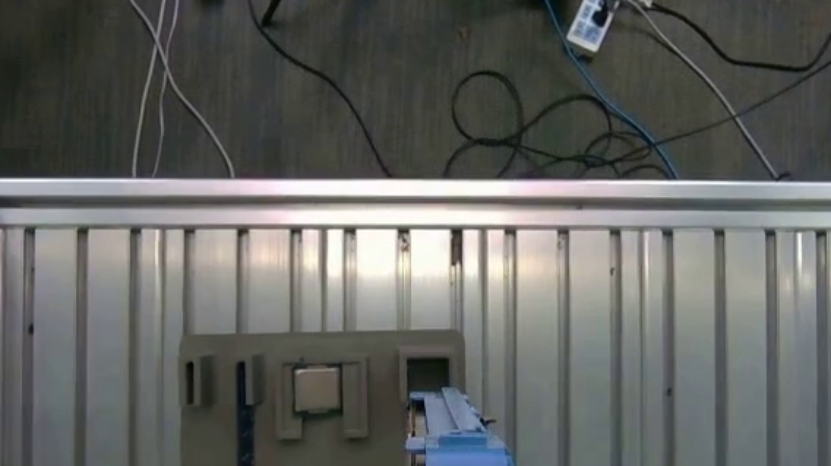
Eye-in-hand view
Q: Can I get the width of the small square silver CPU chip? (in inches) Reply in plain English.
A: Probably around 1.3in.
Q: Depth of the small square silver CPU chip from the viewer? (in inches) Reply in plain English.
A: It's roughly 16.3in from the lens.
